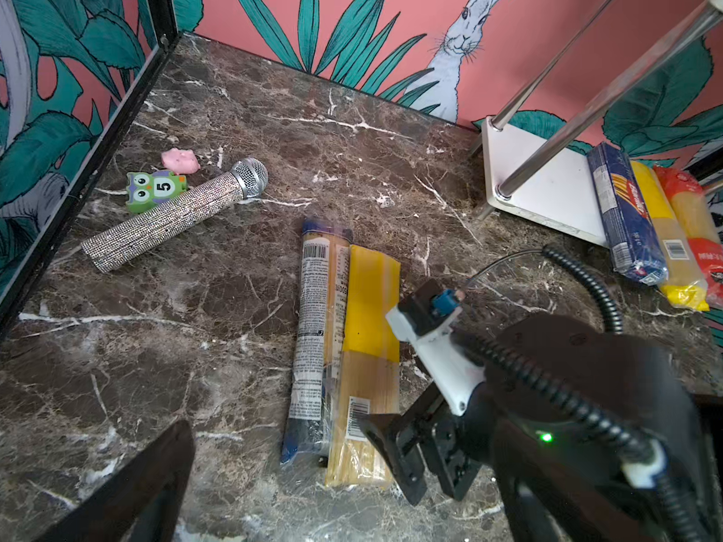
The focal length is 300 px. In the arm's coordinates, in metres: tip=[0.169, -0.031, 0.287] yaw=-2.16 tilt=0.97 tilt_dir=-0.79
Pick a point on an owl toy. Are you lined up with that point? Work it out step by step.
Owl toy: pixel (154, 189)
Going straight down, the gripper lands at: (267, 433)
Offset right in the picture ≈ -0.171 m
Offset up in the picture ≈ 0.266 m
Picture right, in the arm's axes = (cos(yaw), sin(yaw)) = (cos(-2.16), sin(-2.16)) = (-0.556, -0.831)
Picture up, in the arm's axes = (-sin(yaw), cos(yaw)) = (0.831, -0.556)
Move = offset right × picture right + offset up × picture up = -0.171 × (-0.556, -0.831) + 0.266 × (0.831, -0.556) = (0.316, -0.006) m
Target = tip + move = (0.169, -0.031) + (0.316, -0.006) = (0.485, -0.037) m
Distance to move = √(0.316² + (-0.006)²) = 0.316 m
Lined up (within 0.02 m)? 0.316 ≥ 0.02, so no
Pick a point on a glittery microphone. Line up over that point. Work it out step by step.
Glittery microphone: pixel (121, 243)
Going straight down, the gripper lands at: (267, 433)
Offset right in the picture ≈ -0.179 m
Offset up in the picture ≈ 0.178 m
Picture right, in the arm's axes = (cos(yaw), sin(yaw)) = (cos(-2.16), sin(-2.16)) = (-0.556, -0.831)
Picture up, in the arm's axes = (-sin(yaw), cos(yaw)) = (0.831, -0.556)
Move = offset right × picture right + offset up × picture up = -0.179 × (-0.556, -0.831) + 0.178 × (0.831, -0.556) = (0.247, 0.050) m
Target = tip + move = (0.169, -0.031) + (0.247, 0.050) = (0.416, 0.019) m
Distance to move = √(0.247² + 0.050²) = 0.252 m
Already lined up (within 0.02 m)? 0.252 ≥ 0.02, so no
